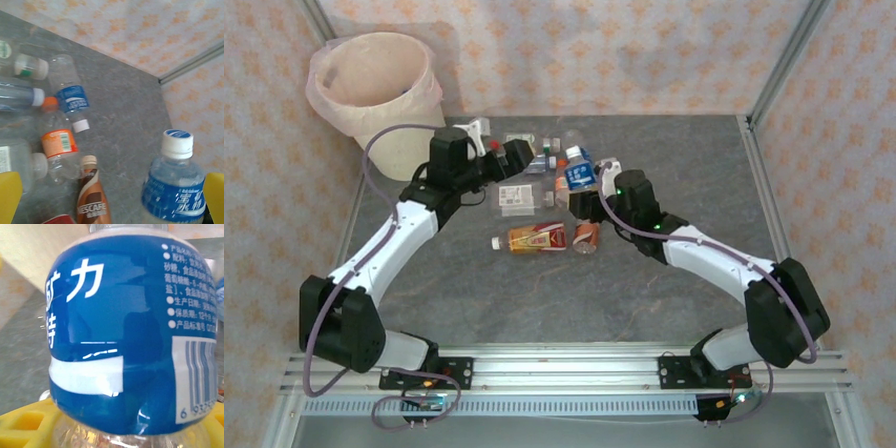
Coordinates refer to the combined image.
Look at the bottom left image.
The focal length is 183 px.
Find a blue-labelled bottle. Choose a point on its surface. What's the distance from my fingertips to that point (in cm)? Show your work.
Where the fingertips would meet: at (131, 402), depth ≈ 9.3 cm
Blue-labelled bottle: at (120, 336), depth ≈ 5.5 cm
Forward = object depth − fingertip depth = 5.5 − 9.3 = -3.8 cm
Right of the fingertips ≈ -0.4 cm
Down from the fingertips ≈ -3.5 cm
Straight-line distance = √(forward² + right² + down²) = √((-3.8)² + (-0.4)² + (-3.5)²) = 5.2 cm
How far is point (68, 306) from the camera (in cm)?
6.0
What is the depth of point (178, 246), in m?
0.06
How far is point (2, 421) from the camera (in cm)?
6.5
